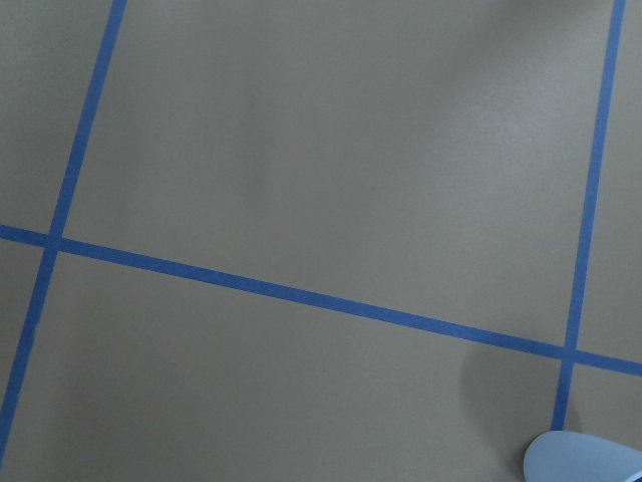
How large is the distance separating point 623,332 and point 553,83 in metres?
0.208

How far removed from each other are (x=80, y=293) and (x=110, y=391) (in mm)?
74

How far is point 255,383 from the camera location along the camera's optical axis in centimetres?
34.5

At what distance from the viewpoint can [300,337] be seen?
0.350 meters

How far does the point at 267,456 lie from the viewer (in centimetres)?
34.1

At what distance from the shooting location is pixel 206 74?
0.361 metres

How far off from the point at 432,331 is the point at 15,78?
37.1cm

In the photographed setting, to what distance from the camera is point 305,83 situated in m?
0.366

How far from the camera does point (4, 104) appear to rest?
34.9cm

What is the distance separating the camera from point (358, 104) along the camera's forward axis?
0.368 m

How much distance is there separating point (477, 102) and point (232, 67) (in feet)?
0.646

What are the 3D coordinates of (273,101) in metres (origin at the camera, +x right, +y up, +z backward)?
(-0.037, 0.110, -0.363)

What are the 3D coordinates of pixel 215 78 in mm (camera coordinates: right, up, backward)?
(-82, 128, -361)

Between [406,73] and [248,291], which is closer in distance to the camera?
[248,291]

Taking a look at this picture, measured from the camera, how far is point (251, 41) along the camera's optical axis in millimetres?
366

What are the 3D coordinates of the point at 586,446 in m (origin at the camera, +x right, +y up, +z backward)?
(0.177, -0.135, -0.310)

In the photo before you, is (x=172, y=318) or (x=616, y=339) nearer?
(x=172, y=318)

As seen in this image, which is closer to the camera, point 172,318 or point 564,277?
point 172,318

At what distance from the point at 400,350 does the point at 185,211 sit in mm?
194

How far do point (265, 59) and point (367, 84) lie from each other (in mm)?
83

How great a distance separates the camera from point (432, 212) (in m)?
0.365
